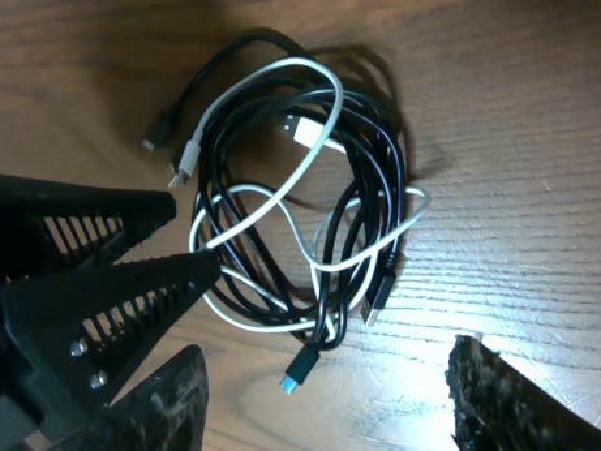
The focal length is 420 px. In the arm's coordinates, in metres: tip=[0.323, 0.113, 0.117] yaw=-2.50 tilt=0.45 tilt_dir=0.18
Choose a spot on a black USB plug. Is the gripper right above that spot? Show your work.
Black USB plug: pixel (303, 364)
Spot straight below the gripper: (423, 247)
Error right in the image ≈ -0.055 m
Error up in the image ≈ -0.064 m
Image right, in the arm's axes = (cos(yaw), sin(yaw)) = (cos(-2.50), sin(-2.50)) = (-0.801, -0.598)
Image up, in the arm's axes = (-sin(yaw), cos(yaw)) = (0.598, -0.801)
Move = error right × image right + error up × image up = -0.055 × (-0.801, -0.598) + (-0.064) × (0.598, -0.801) = (0.006, 0.084) m
New position = tip + move = (0.323, 0.113) + (0.006, 0.084) = (0.329, 0.197) m
Distance to move = √(0.006² + 0.084²) = 0.084 m
Lined up (within 0.02 m)? 0.084 ≥ 0.02, so no
